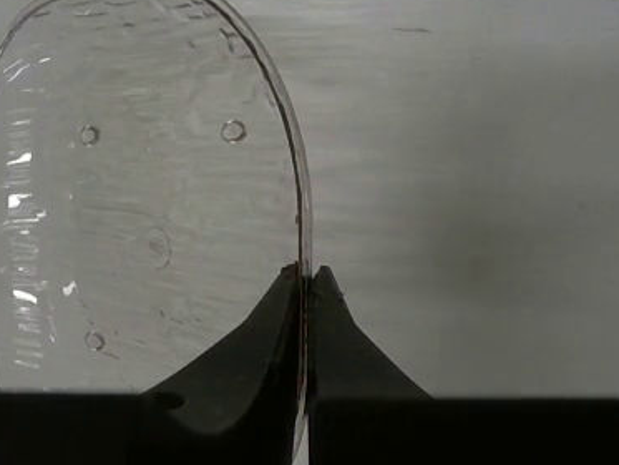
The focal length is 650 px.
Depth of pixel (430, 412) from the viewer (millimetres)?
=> 33 mm.
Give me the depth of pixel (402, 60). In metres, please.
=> 0.212 m.
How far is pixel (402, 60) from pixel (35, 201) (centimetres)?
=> 12.3 cm.
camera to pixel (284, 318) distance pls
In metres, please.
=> 0.111 m.
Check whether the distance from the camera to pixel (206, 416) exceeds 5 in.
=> No.
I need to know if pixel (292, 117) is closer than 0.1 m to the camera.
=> No.
